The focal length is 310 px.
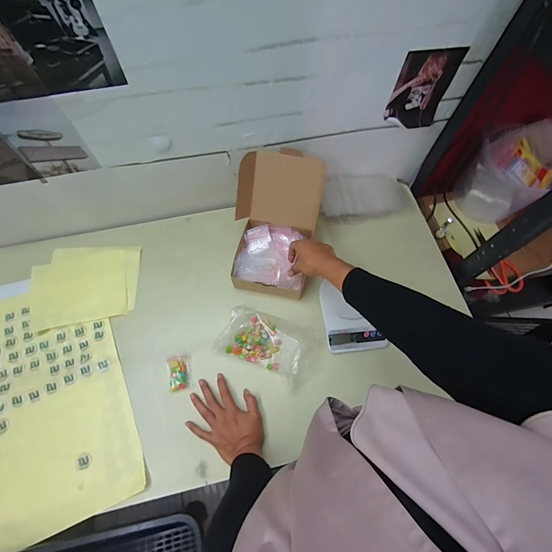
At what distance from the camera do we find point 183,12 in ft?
1.402

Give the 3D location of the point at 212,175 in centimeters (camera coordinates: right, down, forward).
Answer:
(-15.0, -23.8, 73.9)

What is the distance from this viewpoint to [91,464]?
0.592 meters

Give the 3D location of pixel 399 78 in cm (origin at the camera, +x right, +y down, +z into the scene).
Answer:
(23.0, -36.7, 58.1)

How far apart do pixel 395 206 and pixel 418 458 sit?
25.70 inches

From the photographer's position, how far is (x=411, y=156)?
80.3 cm

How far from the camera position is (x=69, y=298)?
71.0cm

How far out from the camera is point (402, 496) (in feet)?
0.759

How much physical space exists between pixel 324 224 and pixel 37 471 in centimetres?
78.1

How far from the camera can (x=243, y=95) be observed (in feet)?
1.805

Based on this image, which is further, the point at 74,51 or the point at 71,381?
the point at 71,381

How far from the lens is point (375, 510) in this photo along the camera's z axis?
0.230 m

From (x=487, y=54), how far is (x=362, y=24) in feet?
0.857

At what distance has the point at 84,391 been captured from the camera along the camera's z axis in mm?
639

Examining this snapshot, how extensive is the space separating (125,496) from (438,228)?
97.4 centimetres

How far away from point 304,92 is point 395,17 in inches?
6.68

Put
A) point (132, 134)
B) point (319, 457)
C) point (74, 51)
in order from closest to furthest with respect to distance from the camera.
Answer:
point (319, 457) < point (74, 51) < point (132, 134)

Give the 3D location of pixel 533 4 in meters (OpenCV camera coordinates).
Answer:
(0.382, -0.403, 0.464)

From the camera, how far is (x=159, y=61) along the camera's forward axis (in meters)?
0.476

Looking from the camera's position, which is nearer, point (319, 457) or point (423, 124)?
point (319, 457)

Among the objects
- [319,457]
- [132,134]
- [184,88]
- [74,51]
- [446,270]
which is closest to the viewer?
[319,457]

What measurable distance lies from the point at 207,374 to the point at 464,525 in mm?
533

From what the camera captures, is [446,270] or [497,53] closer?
[497,53]
